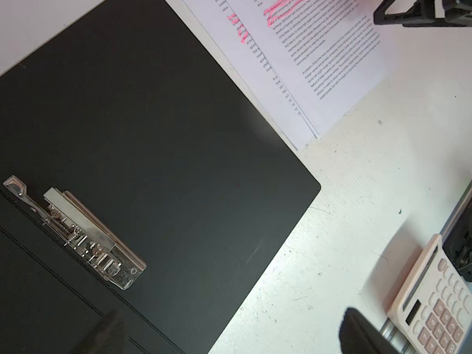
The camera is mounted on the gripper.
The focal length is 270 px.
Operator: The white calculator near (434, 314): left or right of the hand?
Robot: Right
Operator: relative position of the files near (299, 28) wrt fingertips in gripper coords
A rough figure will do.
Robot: Right: 98 millimeters; up: 89 millimeters; forward: 334 millimeters
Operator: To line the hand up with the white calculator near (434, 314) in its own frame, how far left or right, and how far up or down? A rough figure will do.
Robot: Right: 276 millimeters; down: 227 millimeters
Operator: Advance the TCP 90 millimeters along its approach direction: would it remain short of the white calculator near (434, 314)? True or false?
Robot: True
